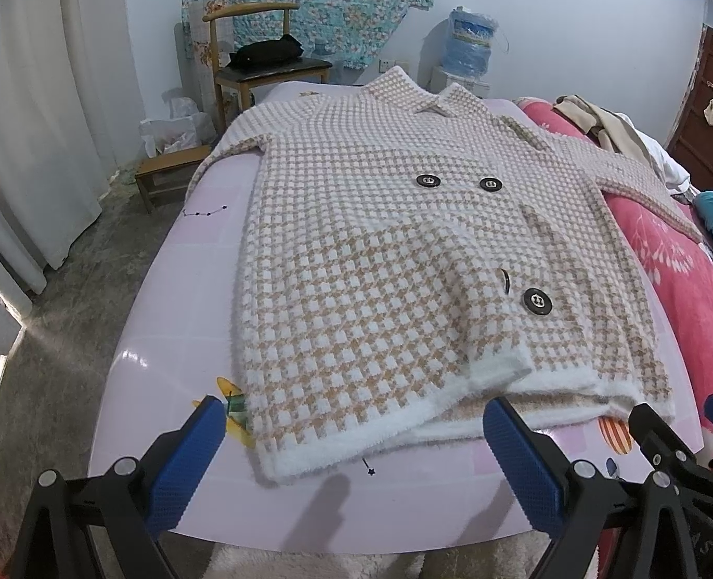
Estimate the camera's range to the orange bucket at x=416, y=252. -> Not visible
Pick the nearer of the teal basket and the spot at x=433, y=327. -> No teal basket in this image
What's the distance from my viewpoint to the spot at x=344, y=475? -> 16.1 cm
What's the camera-distance offset of the wooden chair at x=302, y=67 beyond the spot at x=248, y=461? -> 81.9 cm
